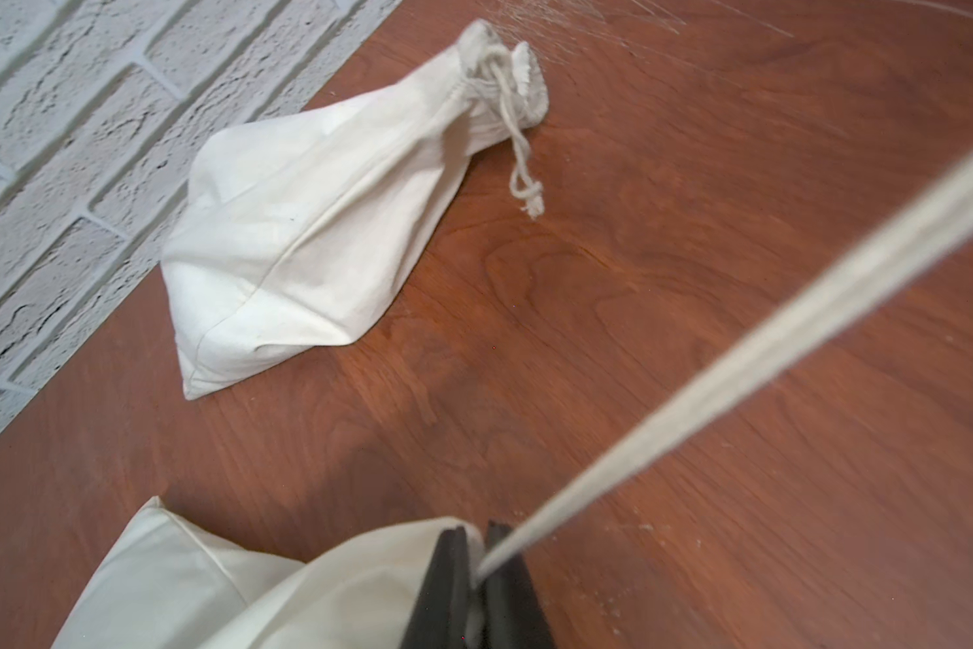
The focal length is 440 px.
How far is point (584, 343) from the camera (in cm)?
21.7
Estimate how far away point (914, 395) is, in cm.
15.9
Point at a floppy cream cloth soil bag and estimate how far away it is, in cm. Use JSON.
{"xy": [320, 194], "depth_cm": 22.6}
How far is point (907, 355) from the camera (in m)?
0.164
